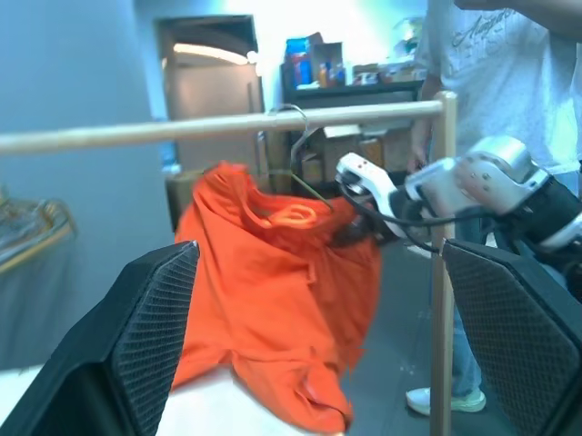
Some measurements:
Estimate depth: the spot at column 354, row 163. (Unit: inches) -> 16.5 inches
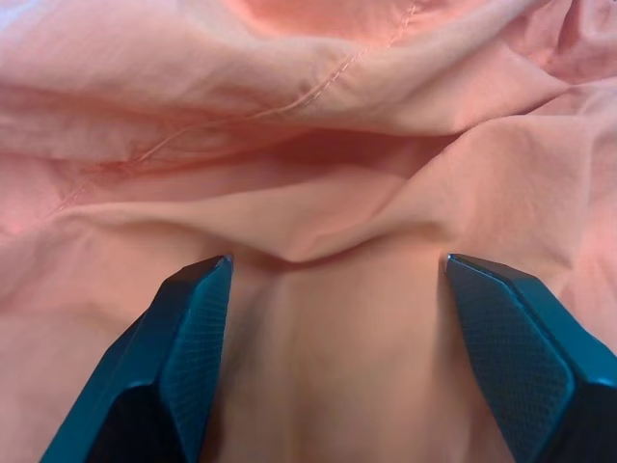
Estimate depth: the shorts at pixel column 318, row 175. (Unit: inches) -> 4.0 inches
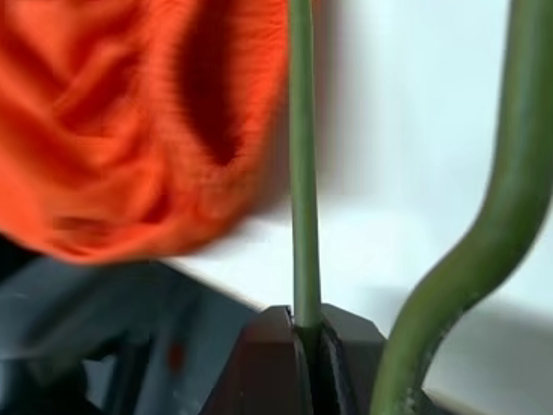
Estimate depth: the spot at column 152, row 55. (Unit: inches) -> 5.9 inches
